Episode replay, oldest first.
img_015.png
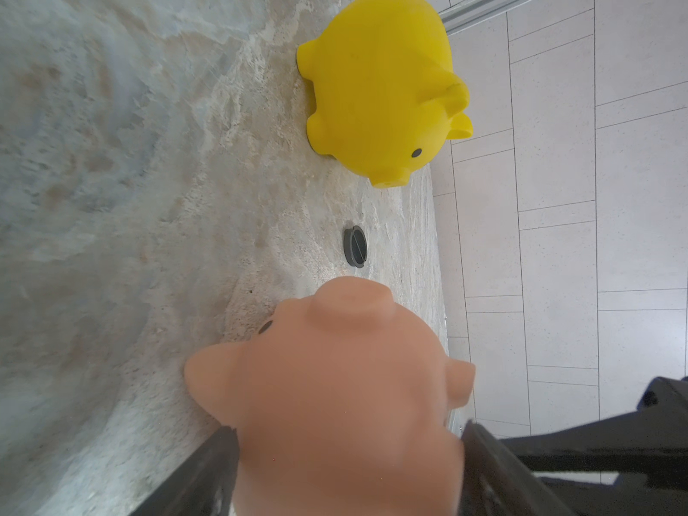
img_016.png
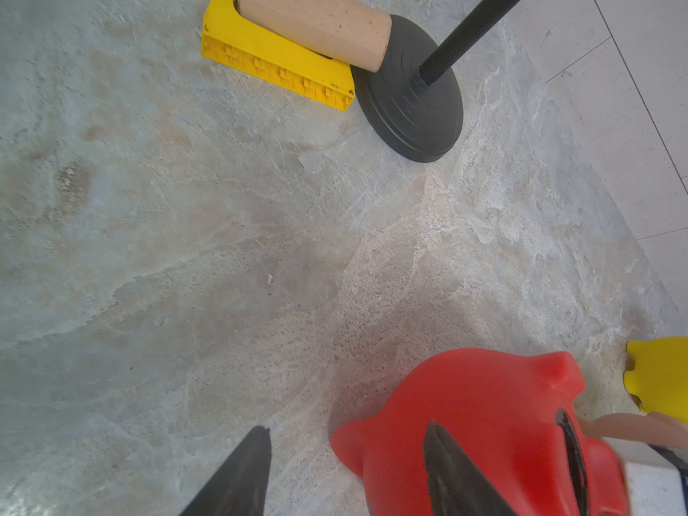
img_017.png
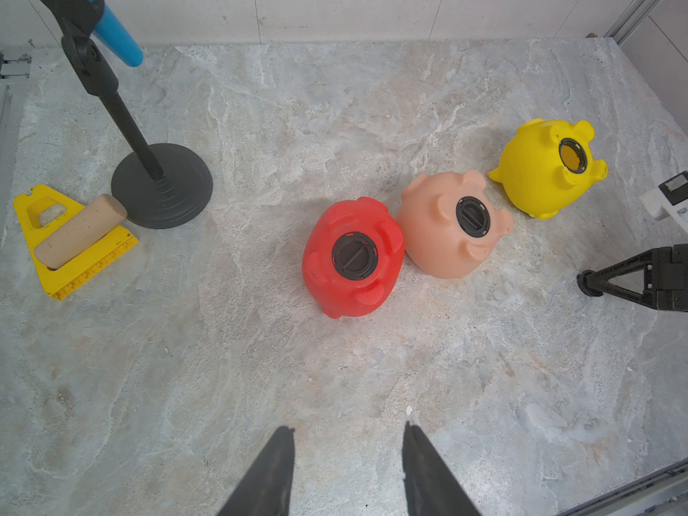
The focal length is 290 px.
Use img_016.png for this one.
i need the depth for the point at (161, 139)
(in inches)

5.9 inches

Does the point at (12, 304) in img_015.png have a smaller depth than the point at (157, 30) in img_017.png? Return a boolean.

true

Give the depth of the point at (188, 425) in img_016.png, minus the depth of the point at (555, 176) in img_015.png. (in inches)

-18.1 inches

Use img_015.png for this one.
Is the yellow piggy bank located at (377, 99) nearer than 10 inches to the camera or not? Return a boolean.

true

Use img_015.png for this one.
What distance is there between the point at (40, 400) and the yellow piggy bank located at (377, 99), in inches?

8.1 inches

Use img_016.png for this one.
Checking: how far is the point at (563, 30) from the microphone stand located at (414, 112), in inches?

12.8 inches

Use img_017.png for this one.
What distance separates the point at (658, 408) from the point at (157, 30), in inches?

33.2 inches

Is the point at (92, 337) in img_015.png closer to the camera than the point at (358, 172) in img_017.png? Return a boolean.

true

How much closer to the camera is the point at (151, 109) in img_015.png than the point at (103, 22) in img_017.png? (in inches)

5.0 inches

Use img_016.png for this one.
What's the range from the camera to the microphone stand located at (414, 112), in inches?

9.0 inches

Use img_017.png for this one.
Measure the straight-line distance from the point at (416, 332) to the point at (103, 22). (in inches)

15.7 inches

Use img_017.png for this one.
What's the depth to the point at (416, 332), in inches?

13.3 inches

